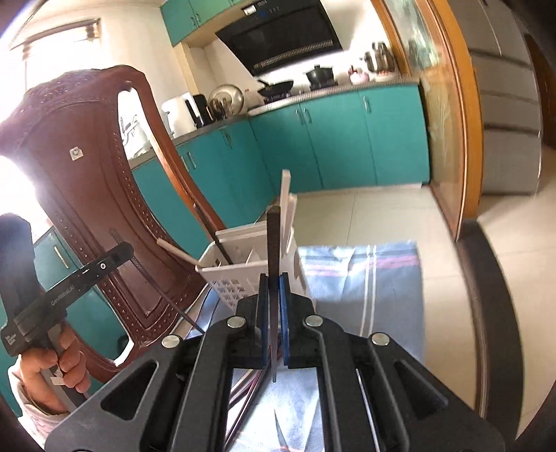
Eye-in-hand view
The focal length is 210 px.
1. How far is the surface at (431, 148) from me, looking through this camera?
The surface at (431, 148) sits about 1098 millimetres away.
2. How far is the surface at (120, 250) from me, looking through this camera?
The surface at (120, 250) sits about 166 millimetres away.
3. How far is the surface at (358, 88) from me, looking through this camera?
The surface at (358, 88) sits about 1112 millimetres away.
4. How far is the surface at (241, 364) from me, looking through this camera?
The surface at (241, 364) sits about 66 millimetres away.
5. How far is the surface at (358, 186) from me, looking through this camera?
The surface at (358, 186) sits about 1539 millimetres away.
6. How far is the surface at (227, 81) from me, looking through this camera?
The surface at (227, 81) sits about 1807 millimetres away.
